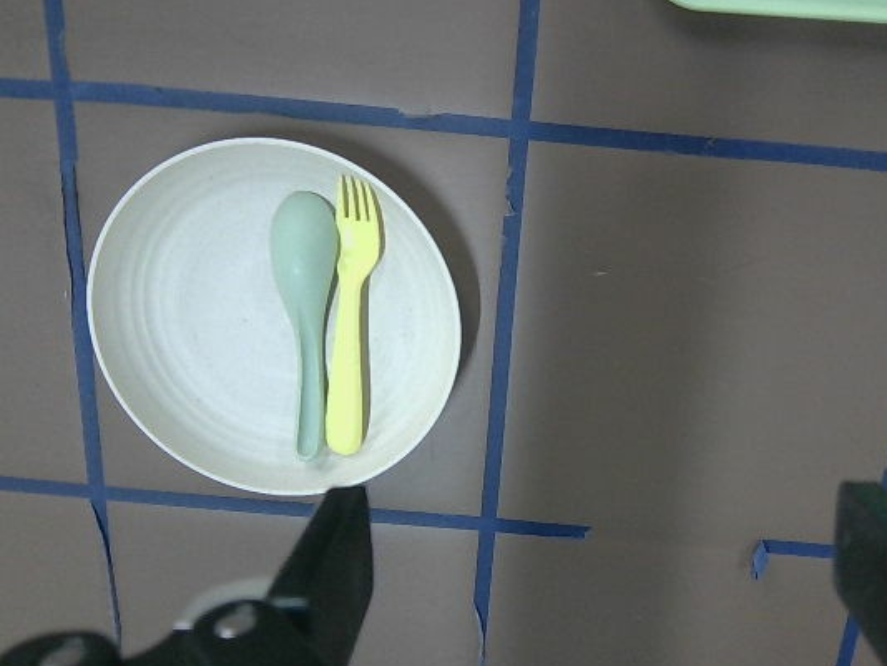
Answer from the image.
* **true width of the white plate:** 19.6 cm.
